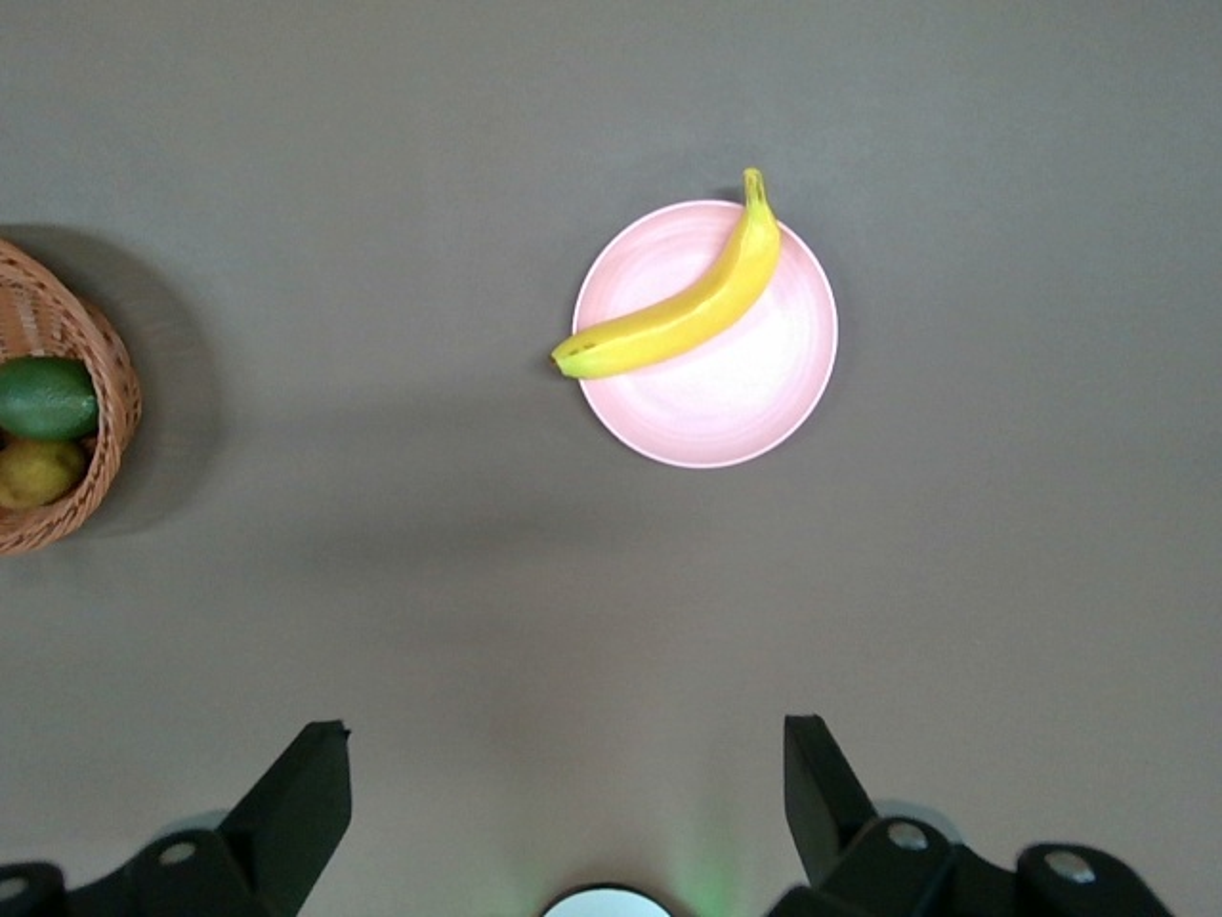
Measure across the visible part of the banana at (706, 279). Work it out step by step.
Actual size ≈ 16.6 cm
Edges: (599, 379), (775, 215)
Size in the image = √((775 − 599)² + (379 − 215)²) = 241 px
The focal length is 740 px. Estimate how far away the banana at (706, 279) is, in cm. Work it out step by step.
Depth = focal length × actual size ÷ size in the image = 740 × 16.6 ÷ 241 = 51.0 cm
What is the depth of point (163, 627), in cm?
64.1
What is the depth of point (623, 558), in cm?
61.8
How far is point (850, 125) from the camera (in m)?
0.537
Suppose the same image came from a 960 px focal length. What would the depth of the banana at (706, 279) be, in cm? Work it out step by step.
Depth = focal length × actual size ÷ size in the image = 960 × 16.6 ÷ 241 = 66.1 cm
